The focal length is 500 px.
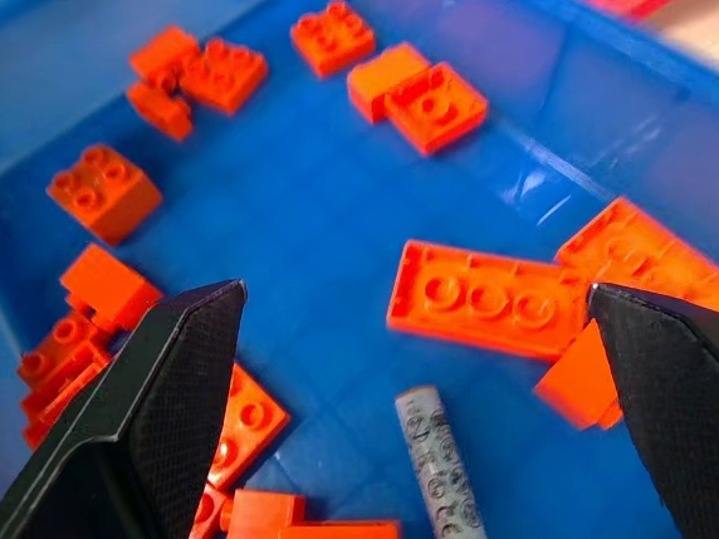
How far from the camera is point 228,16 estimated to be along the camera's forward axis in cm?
25.9

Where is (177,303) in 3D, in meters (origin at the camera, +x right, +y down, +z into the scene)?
(-0.030, 0.006, 0.080)

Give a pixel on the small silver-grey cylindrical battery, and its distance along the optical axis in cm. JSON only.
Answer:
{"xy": [443, 469], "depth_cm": 14.2}

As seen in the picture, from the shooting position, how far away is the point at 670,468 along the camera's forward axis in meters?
0.077

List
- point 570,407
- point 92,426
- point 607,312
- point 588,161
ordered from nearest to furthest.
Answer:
1. point 92,426
2. point 607,312
3. point 570,407
4. point 588,161

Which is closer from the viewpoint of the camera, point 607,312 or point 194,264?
point 607,312

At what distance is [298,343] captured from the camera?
17.5 centimetres

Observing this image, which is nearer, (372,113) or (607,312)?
(607,312)

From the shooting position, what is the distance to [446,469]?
0.465 feet

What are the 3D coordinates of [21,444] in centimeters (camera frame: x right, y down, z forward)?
(-12.0, 6.2, 17.1)

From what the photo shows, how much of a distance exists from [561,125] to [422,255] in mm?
73

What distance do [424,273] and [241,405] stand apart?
0.076m

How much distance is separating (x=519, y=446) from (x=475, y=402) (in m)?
0.018

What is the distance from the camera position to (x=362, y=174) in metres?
0.207

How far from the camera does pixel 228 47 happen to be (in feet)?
0.789

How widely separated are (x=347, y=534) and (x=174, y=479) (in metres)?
0.074

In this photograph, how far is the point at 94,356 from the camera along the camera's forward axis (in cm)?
17.1

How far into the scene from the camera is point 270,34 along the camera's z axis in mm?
251
